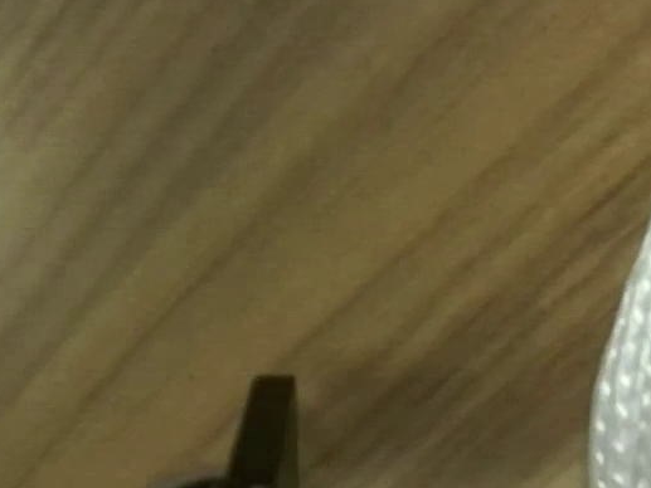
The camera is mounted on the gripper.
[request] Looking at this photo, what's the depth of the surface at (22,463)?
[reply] 18.3cm
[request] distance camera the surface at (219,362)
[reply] 17.0cm
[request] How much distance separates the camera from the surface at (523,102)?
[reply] 15.0cm
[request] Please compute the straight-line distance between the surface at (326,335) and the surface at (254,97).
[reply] 4.4cm
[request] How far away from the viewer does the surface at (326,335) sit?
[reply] 16.5cm
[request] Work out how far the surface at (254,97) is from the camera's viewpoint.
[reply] 15.9cm
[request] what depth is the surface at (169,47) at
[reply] 16.0cm
